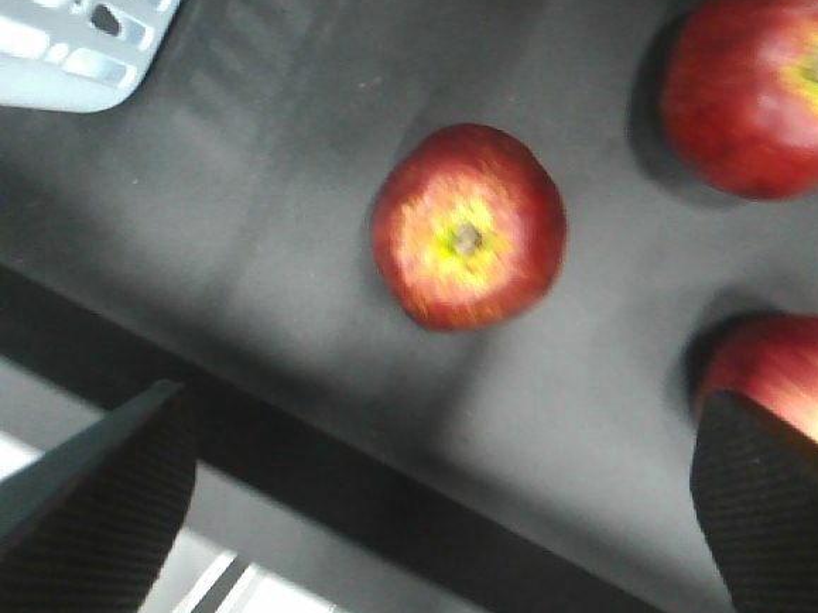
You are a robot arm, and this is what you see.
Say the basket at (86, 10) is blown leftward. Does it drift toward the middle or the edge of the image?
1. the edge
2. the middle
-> 1
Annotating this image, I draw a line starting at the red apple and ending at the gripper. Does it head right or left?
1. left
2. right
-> 1
